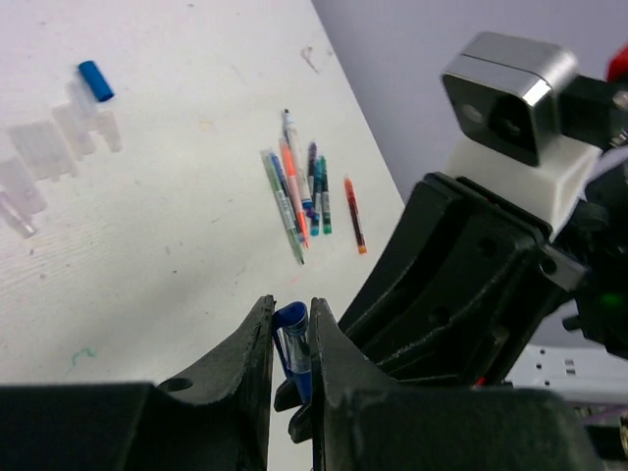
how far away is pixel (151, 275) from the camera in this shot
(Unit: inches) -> Somewhere near 12.9 inches.
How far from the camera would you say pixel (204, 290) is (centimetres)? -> Somewhere near 36.0 centimetres.
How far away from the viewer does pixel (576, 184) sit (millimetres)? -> I'd estimate 148 millimetres.
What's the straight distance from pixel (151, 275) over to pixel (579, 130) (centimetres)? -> Best guess: 31.3 centimetres.
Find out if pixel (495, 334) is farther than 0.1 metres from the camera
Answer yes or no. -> yes
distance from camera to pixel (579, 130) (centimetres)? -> Somewhere near 13.0 centimetres.
